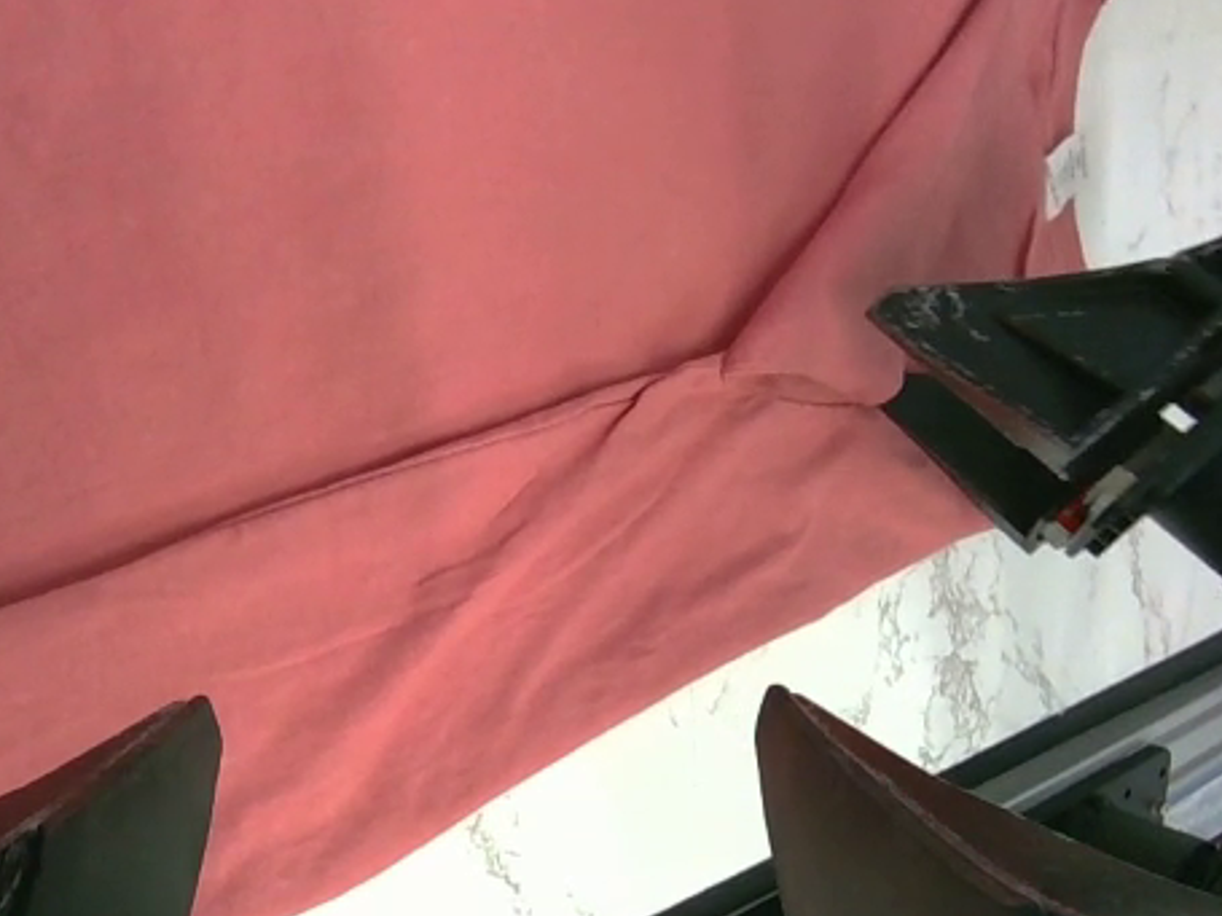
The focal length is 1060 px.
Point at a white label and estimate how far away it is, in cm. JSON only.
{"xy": [1064, 165], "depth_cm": 45.0}
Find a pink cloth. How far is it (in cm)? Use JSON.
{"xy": [326, 331], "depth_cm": 28.2}
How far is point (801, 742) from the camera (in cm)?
12.7
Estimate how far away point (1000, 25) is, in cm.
41.0
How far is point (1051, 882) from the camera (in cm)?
8.1
